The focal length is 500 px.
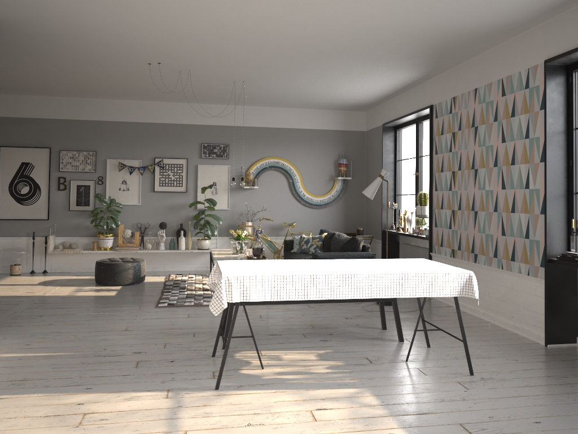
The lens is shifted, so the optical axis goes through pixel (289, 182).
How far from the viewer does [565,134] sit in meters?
4.62

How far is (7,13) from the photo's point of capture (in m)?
4.67

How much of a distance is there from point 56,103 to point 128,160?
5.08 feet

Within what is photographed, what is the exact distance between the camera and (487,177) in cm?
556

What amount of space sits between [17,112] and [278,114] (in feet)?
14.7

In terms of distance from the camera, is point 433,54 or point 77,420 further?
point 433,54

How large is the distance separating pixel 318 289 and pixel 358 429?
948 mm

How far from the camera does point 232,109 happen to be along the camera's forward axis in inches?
360

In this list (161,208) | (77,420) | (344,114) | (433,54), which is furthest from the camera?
(344,114)

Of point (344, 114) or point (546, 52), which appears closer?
point (546, 52)

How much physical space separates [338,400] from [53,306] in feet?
13.4

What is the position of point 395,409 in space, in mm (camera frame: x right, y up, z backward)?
(666, -1417, -3126)

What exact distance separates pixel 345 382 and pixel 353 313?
216 centimetres

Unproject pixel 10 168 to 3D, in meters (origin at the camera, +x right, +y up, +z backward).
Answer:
(-4.69, 0.25, -8.42)

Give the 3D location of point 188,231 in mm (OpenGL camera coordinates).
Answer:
(-1804, -869, -8943)

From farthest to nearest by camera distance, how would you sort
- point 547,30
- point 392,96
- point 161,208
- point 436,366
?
point 161,208 > point 392,96 > point 547,30 > point 436,366

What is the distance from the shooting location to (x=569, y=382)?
3.63 metres

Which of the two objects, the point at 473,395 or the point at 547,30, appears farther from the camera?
the point at 547,30

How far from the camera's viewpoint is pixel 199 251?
867 centimetres

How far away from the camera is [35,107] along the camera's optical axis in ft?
28.0

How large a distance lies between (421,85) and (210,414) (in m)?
5.61

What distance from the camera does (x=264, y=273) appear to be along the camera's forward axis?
3.48 metres

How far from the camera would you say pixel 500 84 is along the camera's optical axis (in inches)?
211
